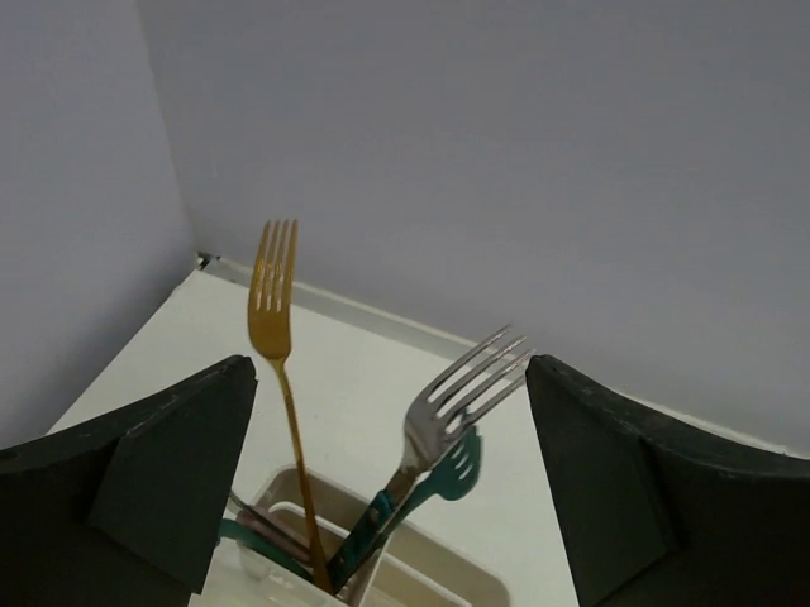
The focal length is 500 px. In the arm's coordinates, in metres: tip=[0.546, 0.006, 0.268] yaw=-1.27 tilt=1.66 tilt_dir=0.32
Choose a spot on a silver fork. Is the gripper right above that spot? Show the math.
Silver fork: at (428, 428)
Where the gripper would land: (355, 518)
Gap right in the image: about 0.021 m
Gap up in the image: about 0.008 m
Image right, in the arm's axes = (cos(yaw), sin(yaw)) = (cos(-1.27), sin(-1.27)) = (0.296, -0.955)
Image up, in the arm's axes = (-sin(yaw), cos(yaw)) = (0.955, 0.296)
Move = gap right * image right + gap up * image up = 0.021 * (0.296, -0.955) + 0.008 * (0.955, 0.296) = (0.014, -0.018) m
Goal = tip + move = (0.546, 0.006) + (0.014, -0.018) = (0.560, -0.012) m
Length of the move = sqrt(0.014^2 + (-0.018)^2) = 0.023 m
Lined up (within 0.02 m)? 0.023 >= 0.02, so no
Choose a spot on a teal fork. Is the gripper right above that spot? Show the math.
Teal fork: at (458, 469)
Where the gripper would land: (355, 518)
Gap right in the image: about 0.035 m
Gap up in the image: about -0.002 m
Image right, in the arm's axes = (cos(yaw), sin(yaw)) = (cos(-1.27), sin(-1.27)) = (0.296, -0.955)
Image up, in the arm's axes = (-sin(yaw), cos(yaw)) = (0.955, 0.296)
Move = gap right * image right + gap up * image up = 0.035 * (0.296, -0.955) + (-0.002) * (0.955, 0.296) = (0.008, -0.034) m
Goal = tip + move = (0.546, 0.006) + (0.008, -0.034) = (0.554, -0.028) m
Length of the move = sqrt(0.008^2 + (-0.034)^2) = 0.035 m
Lined up (within 0.02 m)? 0.035 >= 0.02, so no
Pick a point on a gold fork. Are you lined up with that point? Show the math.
Gold fork: at (272, 302)
Where the gripper would land: (355, 518)
Gap right in the image: about -0.046 m
Gap up in the image: about 0.056 m
Image right, in the arm's axes = (cos(yaw), sin(yaw)) = (cos(-1.27), sin(-1.27)) = (0.296, -0.955)
Image up, in the arm's axes = (-sin(yaw), cos(yaw)) = (0.955, 0.296)
Move = gap right * image right + gap up * image up = -0.046 * (0.296, -0.955) + 0.056 * (0.955, 0.296) = (0.040, 0.061) m
Goal = tip + move = (0.546, 0.006) + (0.040, 0.061) = (0.586, 0.067) m
Length of the move = sqrt(0.040^2 + 0.061^2) = 0.073 m
Lined up (within 0.02 m)? 0.073 >= 0.02, so no
